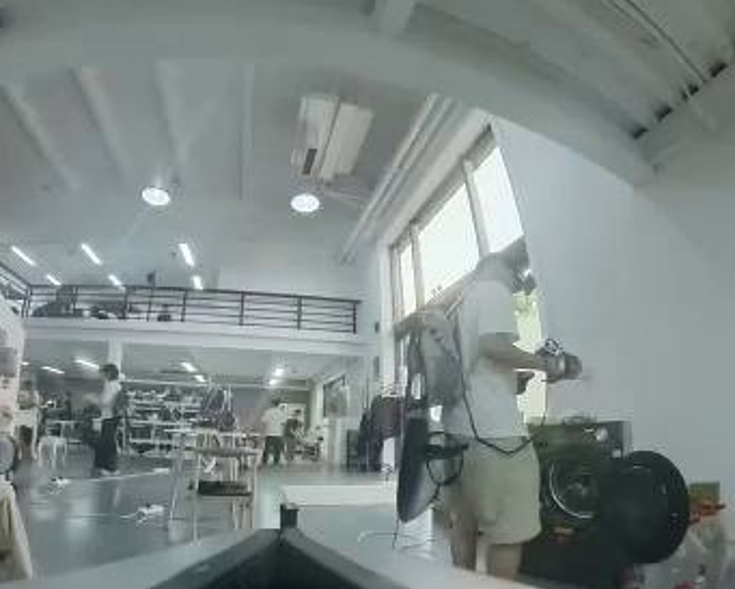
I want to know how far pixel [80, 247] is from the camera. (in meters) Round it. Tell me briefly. Approximately 5.7 metres.
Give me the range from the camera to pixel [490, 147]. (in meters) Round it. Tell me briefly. I'd estimate 4.0 metres.
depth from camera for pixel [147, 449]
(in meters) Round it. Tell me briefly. That's 4.7 metres.
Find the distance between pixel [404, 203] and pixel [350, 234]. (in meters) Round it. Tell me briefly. Estimated: 1.9 metres.
